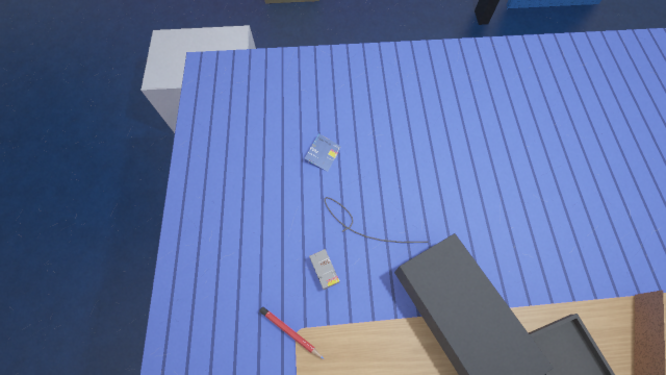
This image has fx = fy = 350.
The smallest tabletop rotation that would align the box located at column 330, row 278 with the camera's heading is 23 deg.
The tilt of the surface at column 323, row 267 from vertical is 90 deg.
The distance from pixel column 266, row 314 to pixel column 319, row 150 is 32 cm.
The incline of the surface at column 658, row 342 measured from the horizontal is 90 deg.
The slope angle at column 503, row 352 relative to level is 0 deg.
